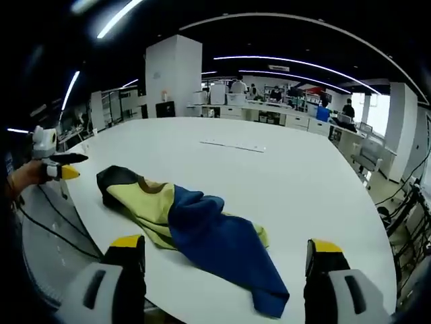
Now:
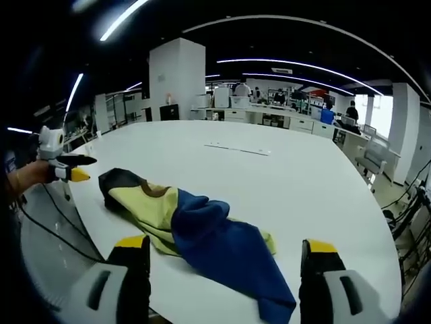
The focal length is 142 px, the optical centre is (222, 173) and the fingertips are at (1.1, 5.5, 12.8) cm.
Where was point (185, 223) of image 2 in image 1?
[182, 218]
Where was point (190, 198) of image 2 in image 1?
[186, 193]
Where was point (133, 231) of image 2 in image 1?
[131, 227]
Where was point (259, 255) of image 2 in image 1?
[253, 248]
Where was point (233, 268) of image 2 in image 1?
[228, 260]
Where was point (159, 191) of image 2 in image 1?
[156, 187]
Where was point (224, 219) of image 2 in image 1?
[219, 214]
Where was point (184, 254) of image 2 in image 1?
[181, 247]
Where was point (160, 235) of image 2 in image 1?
[158, 229]
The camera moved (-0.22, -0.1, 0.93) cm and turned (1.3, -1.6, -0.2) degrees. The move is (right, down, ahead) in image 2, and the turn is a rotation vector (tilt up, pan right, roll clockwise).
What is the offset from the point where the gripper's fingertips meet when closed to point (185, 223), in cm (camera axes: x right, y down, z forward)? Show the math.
In image 1: (182, 218)
Lens distortion: small
With the camera's turn undone = (182, 218) rotated by (-1.3, 1.6, 0.2) degrees = (186, 221)
Parallax in y = 221 - 223 = -2 px, too small to triangulate
Depth by eye ≈ 18.9 cm
Right of the camera ≈ -5.3 cm
Down from the camera ≈ 7.1 cm
Offset = (right, down, depth) - fingertips = (-5.3, 7.1, 18.9) - (1.1, 5.5, 12.8) = (-6.4, 1.6, 6.1) cm
Between the fingers? no
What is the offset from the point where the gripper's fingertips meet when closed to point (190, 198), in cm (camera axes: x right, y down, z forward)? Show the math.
In image 1: (186, 193)
Lens distortion: small
With the camera's turn undone = (186, 193) rotated by (-1.3, 1.6, 0.2) degrees = (190, 196)
Parallax in y = 196 - 198 = -2 px, too small to triangulate
Depth by eye ≈ 23.6 cm
Right of the camera ≈ -5.5 cm
Down from the camera ≈ 4.2 cm
Offset = (right, down, depth) - fingertips = (-5.5, 4.2, 23.6) - (1.1, 5.5, 12.8) = (-6.6, -1.3, 10.8) cm
Between the fingers? no
